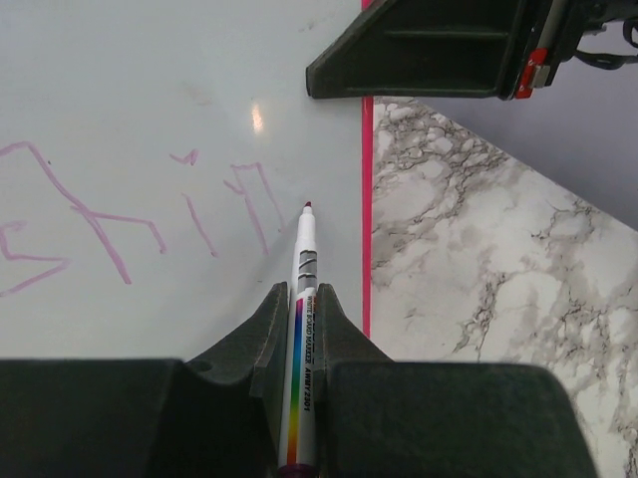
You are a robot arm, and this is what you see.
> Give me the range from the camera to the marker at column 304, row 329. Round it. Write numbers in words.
eleven centimetres
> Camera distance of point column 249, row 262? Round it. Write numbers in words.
twenty centimetres
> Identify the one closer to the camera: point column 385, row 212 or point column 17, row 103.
point column 17, row 103
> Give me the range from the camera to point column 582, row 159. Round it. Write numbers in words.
forty-five centimetres
